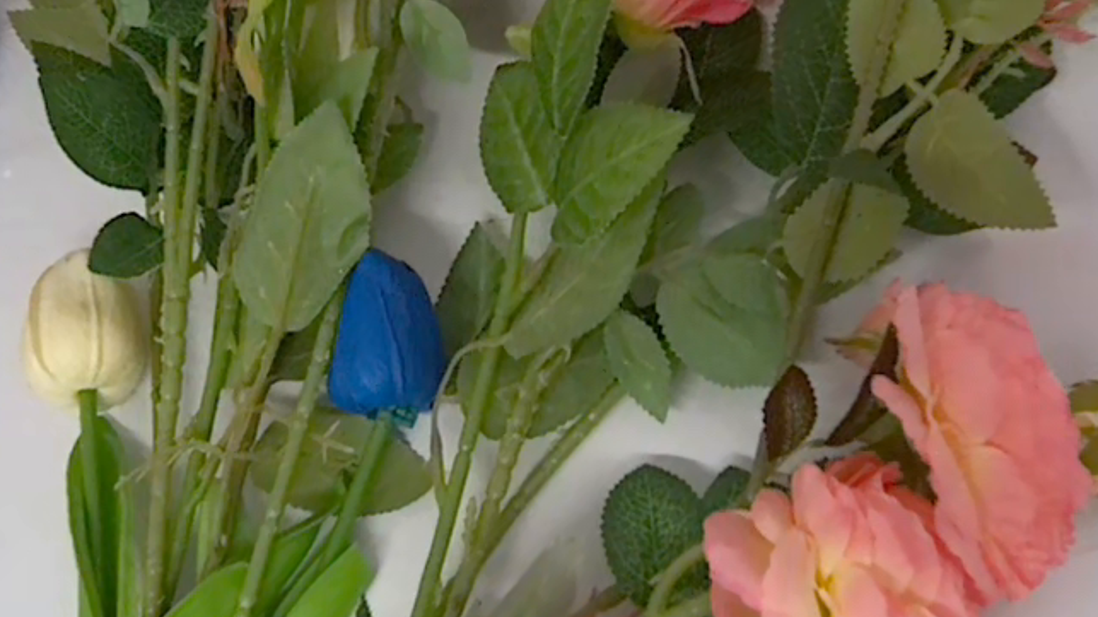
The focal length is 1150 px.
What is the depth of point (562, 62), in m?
0.311
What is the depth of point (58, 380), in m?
0.332
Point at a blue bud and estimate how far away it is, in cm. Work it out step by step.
Pixel: (385, 346)
Opposite edges: (378, 416), (407, 265)
Size in pixels = √((407 − 378)² + (416 − 265)²) = 154 px
True size ≈ 4.0 cm
Distance = focal length × true size ÷ size in pixels = 1150 × 4.0 ÷ 154 = 29.9 cm
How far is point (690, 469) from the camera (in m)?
0.324
